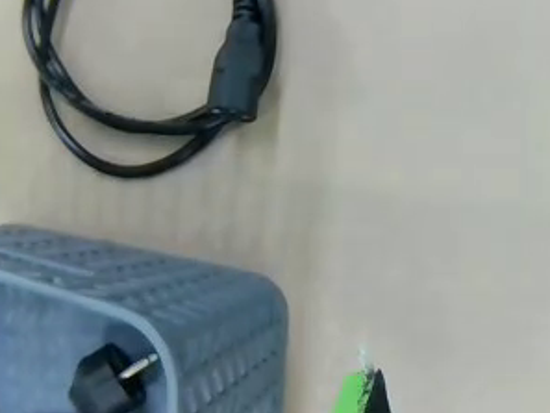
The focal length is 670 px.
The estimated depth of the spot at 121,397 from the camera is 333 mm.
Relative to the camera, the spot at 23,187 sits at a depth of 398 mm.
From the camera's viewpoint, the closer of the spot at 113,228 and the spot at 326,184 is the spot at 326,184.
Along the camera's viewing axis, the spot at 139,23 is 358 mm out.
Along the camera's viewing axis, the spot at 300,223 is 330 mm out.
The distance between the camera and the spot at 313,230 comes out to 327 mm.
